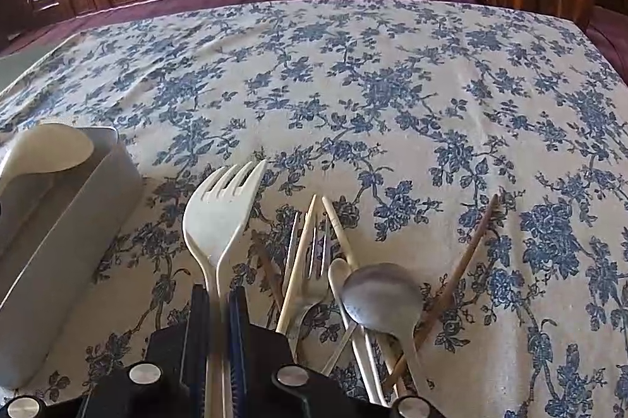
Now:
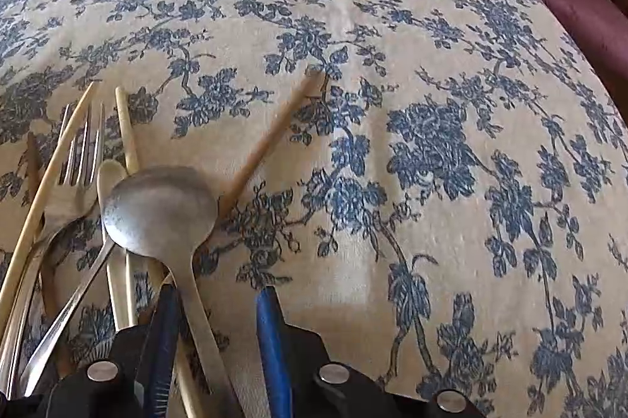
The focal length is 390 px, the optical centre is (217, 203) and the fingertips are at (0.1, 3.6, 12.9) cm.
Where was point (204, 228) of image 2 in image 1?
[416, 310]
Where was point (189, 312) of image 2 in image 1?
[412, 368]
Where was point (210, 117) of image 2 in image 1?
[401, 224]
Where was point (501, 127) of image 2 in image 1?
[596, 217]
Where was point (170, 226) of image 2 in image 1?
[394, 309]
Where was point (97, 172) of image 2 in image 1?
[329, 268]
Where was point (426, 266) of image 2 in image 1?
[549, 327]
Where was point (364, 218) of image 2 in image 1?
[511, 297]
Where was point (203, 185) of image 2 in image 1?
[408, 279]
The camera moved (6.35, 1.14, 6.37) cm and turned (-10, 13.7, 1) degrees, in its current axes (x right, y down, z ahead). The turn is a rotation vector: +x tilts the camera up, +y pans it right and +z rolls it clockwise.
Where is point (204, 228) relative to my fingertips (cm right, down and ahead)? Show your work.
In image 1: (416, 310)
Lens distortion: too large to triangulate
Estimated depth ~ 14.6 cm
Right of the camera = (x - centre x) * depth / focal length = (204 - 217) * 14.6 / 390 = -0.5 cm
Down from the camera = (y - centre y) * depth / focal length = (228 - 203) * 14.6 / 390 = 0.9 cm
From the fingertips = (right, down, depth) - fingertips = (-0.5, 0.9, 14.6) - (0.1, 3.6, 12.9) = (-0.6, -2.7, 1.7) cm
Would the fingertips close on that exact spot? no
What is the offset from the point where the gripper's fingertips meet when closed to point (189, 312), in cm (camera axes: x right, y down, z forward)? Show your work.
In image 1: (412, 368)
Lens distortion: too large to triangulate
Estimated depth ~ 13.0 cm
Right of the camera = (x - centre x) * depth / focal length = (189 - 217) * 13.0 / 390 = -0.9 cm
Down from the camera = (y - centre y) * depth / focal length = (312 - 203) * 13.0 / 390 = 3.6 cm
From the fingertips = (right, down, depth) - fingertips = (-0.9, 3.6, 13.0) - (0.1, 3.6, 12.9) = (-1.0, 0.0, 0.1) cm
Would the fingertips close on that exact spot? yes
